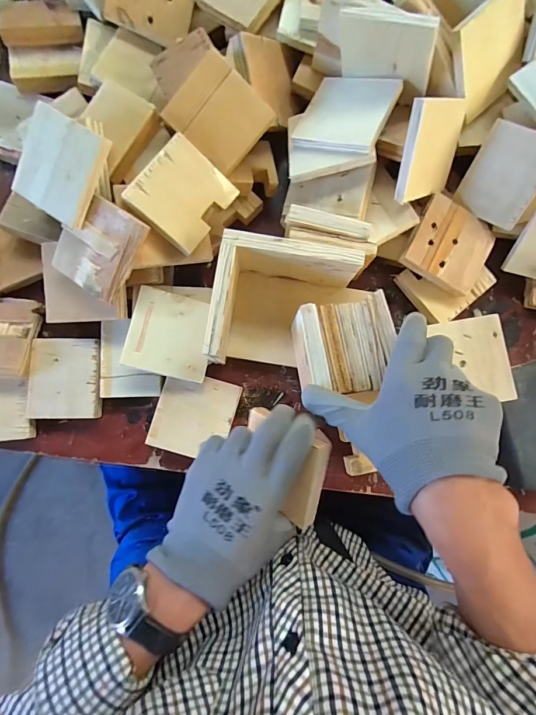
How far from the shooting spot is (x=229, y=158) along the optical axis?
0.396 metres

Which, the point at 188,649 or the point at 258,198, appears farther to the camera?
the point at 258,198

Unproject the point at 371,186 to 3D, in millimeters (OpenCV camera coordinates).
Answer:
(113, -187, 405)

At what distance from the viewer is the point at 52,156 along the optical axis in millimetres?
363

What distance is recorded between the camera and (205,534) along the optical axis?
0.948 feet

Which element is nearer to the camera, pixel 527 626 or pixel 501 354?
pixel 527 626

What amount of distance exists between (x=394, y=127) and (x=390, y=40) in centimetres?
7.2

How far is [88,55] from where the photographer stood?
0.435 m

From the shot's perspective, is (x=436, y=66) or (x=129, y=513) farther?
(x=129, y=513)

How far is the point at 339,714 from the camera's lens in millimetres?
208

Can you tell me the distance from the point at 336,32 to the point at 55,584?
1237 millimetres

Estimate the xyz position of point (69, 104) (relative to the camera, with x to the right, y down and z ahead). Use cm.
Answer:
(-22.5, -28.6, 41.9)

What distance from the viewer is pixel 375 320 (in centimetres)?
34.9

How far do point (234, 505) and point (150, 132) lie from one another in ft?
1.286

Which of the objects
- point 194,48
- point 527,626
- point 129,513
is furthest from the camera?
point 129,513

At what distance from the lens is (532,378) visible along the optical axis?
0.417m

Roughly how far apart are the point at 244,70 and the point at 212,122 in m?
0.065

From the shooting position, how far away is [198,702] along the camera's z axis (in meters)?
0.247

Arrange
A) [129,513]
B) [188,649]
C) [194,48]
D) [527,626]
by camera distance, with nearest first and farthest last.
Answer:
[527,626]
[188,649]
[194,48]
[129,513]

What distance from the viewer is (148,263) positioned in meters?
0.384

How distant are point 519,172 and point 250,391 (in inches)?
14.51

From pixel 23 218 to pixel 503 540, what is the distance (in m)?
0.537

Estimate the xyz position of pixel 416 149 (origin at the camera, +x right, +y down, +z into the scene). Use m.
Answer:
(0.144, -0.202, 0.361)
